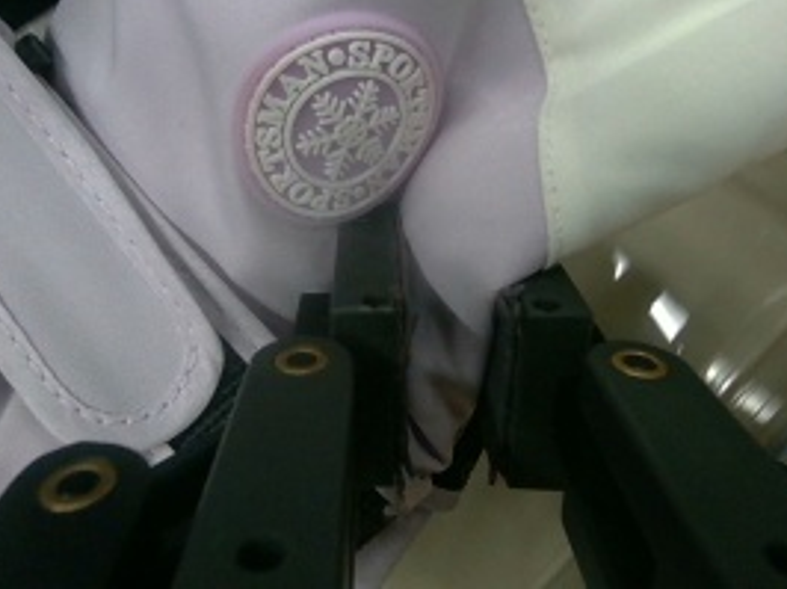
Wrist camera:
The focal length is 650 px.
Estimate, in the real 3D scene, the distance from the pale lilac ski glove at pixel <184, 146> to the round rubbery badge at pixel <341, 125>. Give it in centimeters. They're about 1.9 centimeters apart.
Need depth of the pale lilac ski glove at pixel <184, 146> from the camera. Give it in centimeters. Depth: 7.8 centimeters.
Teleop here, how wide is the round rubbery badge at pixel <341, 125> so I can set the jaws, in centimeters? roughly 2.4 centimeters
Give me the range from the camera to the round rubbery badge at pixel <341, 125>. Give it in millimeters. Estimated at 78 millimeters.
